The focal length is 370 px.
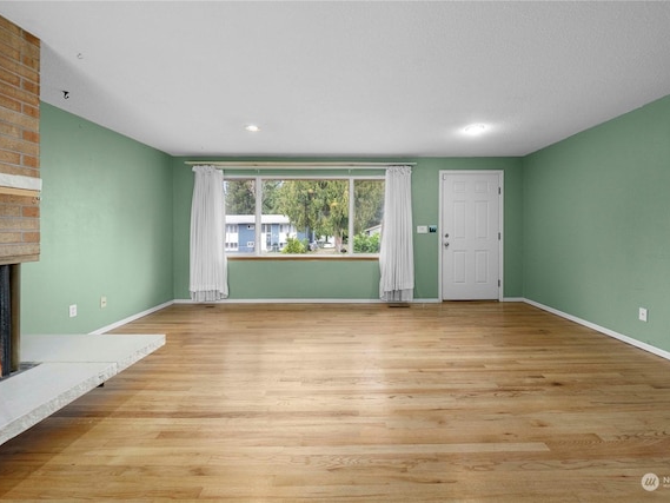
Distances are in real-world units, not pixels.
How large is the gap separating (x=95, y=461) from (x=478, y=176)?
5.75 m

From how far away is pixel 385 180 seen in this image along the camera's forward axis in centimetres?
577

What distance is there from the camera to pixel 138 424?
2182 mm

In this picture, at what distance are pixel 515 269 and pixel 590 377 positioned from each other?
333 centimetres

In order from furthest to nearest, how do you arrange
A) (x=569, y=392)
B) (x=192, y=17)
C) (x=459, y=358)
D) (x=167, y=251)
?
(x=167, y=251), (x=459, y=358), (x=569, y=392), (x=192, y=17)

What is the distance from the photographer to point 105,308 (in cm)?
427

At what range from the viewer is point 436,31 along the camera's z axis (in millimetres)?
2165

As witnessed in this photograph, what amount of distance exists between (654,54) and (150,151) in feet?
18.1

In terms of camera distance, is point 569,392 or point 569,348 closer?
point 569,392

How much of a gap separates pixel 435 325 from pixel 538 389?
188 centimetres

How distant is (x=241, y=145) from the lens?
5071 millimetres

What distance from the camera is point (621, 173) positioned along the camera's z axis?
3.70 metres

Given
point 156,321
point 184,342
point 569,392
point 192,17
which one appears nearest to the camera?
point 192,17

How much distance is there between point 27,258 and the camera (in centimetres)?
236

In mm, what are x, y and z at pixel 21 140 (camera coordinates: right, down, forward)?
(-1888, -669, 2302)

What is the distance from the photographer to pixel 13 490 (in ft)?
5.40

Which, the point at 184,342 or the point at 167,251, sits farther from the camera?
the point at 167,251

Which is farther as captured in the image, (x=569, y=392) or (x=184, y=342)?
(x=184, y=342)

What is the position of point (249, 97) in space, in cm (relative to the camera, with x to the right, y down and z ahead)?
(-75, -136, 326)

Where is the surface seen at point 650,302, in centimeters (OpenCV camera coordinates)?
(298, 48, 331)

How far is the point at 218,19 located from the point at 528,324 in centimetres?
438

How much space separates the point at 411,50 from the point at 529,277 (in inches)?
178

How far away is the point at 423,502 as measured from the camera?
1500 millimetres
